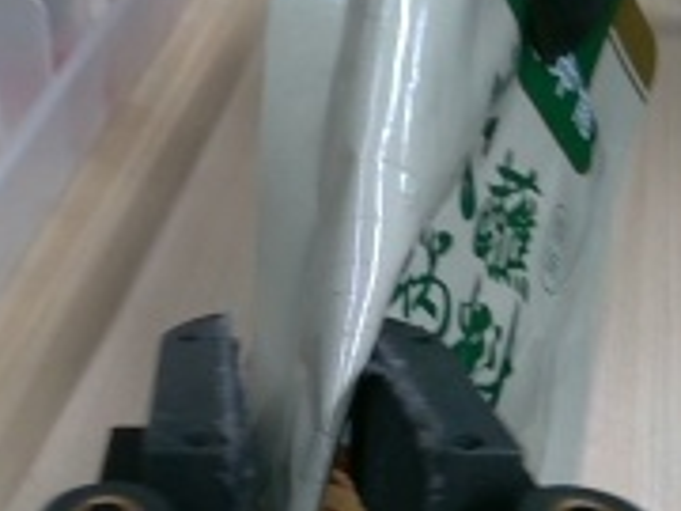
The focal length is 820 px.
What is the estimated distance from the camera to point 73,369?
7.64 inches

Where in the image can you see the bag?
(452, 164)

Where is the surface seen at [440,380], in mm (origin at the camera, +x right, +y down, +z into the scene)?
(10, 13, 88)

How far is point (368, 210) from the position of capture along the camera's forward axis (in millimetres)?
91

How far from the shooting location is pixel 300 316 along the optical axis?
9.2cm

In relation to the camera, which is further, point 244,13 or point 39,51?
point 244,13

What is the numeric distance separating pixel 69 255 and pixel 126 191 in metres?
0.029

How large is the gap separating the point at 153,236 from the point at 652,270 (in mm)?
148

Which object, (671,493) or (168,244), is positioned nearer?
(671,493)

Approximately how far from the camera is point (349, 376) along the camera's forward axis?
90 mm

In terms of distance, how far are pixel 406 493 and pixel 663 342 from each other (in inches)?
7.10

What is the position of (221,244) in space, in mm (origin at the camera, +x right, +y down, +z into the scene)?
(-34, -3, 231)

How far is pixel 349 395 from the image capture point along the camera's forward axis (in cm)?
9.0

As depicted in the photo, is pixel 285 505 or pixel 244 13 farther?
pixel 244 13

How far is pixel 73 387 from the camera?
7.52 inches

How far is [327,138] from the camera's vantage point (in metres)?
0.094

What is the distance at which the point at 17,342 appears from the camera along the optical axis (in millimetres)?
196
